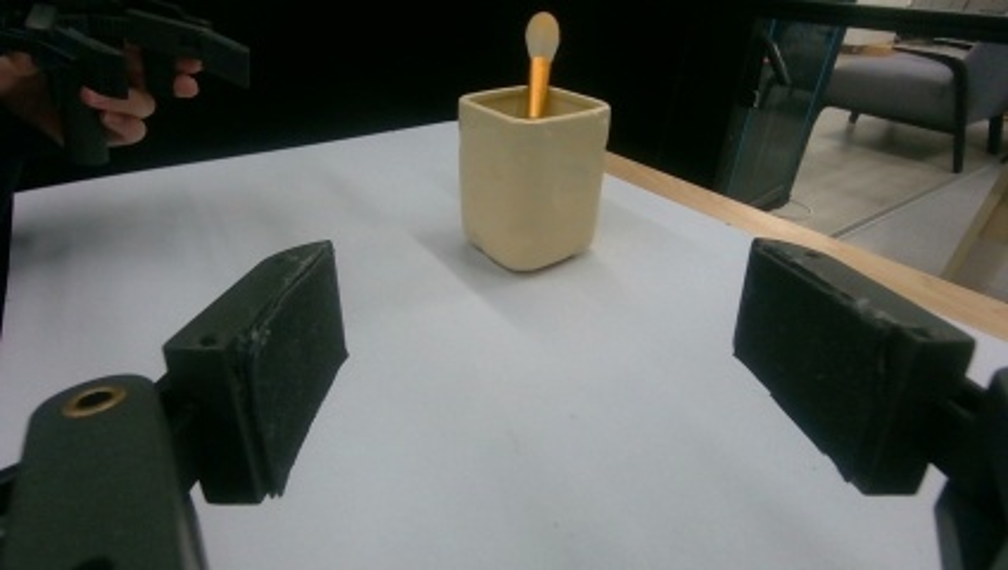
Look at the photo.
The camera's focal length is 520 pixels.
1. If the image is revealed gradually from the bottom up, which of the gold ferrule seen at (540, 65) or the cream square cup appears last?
The gold ferrule
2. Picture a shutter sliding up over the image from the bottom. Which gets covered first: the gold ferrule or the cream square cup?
The cream square cup
